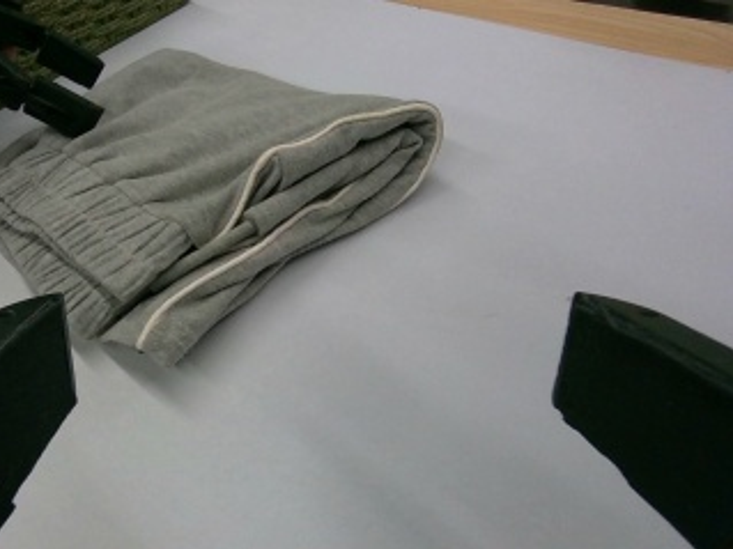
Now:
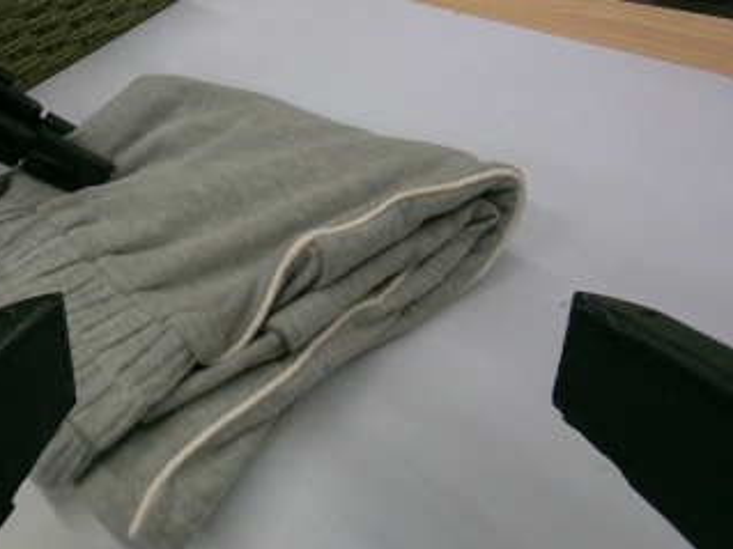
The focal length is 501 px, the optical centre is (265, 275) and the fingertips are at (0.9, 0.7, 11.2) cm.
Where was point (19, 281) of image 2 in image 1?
[57, 199]
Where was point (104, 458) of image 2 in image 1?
[123, 315]
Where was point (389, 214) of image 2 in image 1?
[333, 134]
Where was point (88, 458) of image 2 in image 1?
[111, 313]
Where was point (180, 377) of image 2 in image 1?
[179, 254]
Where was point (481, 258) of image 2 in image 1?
[411, 177]
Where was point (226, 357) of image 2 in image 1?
[214, 241]
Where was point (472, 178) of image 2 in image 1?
[396, 109]
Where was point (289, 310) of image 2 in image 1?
[260, 204]
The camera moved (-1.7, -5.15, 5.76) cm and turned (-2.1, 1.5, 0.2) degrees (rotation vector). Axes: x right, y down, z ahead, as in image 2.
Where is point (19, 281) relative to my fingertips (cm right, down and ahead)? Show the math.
Same point in image 1: (57, 199)
Lens distortion: small
Corrected for the turn = (57, 199) rotated by (2.1, -1.5, -0.2) degrees = (40, 180)
Parallax in y = 180 - 281 = -101 px
Pixels from centre = 180 - 275 = -95 px
Depth = (focal length × move down - pixels from centre × move ahead) / parallax = (501 × (-5.15) - (-95) × 5.76) / (-101) = (-2580.15 - (-547.2)) / (-101) = -2032.95 / (-101) = 20.1 cm
Right of the camera = (x - centre x) × depth / focal length = (19 - 265) × 20.1 / 501 = -9.9 cm
Down from the camera = (y - centre y) × depth / focal length = (281 - 275) × 20.1 / 501 = 0.2 cm
Offset = (right, down, depth) - fingertips = (-9.9, 0.2, 20.1) - (0.9, 0.7, 11.2) = (-10.8, -0.5, 8.9) cm
Is that point where the fingertips would close? no
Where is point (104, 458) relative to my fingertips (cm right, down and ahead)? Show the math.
Same point in image 1: (123, 315)
Lens distortion: small
Corrected for the turn = (123, 315) rotated by (2.1, -1.5, -0.2) degrees = (109, 297)
Parallax in y = 297 - 458 = -161 px
Pixels from centre = 297 - 275 = 22 px
Depth = (focal length × move down - pixels from centre × move ahead) / parallax = (501 × (-5.15) - 22 × 5.76) / (-161) = (-2580.15 - 126.72) / (-161) = -2706.87 / (-161) = 16.8 cm
Right of the camera = (x - centre x) × depth / focal length = (104 - 265) × 16.8 / 501 = -5.4 cm
Down from the camera = (y - centre y) × depth / focal length = (458 - 275) × 16.8 / 501 = 6.1 cm
Offset = (right, down, depth) - fingertips = (-5.4, 6.1, 16.8) - (0.9, 0.7, 11.2) = (-6.3, 5.4, 5.6) cm
Is that point where the fingertips would close? no
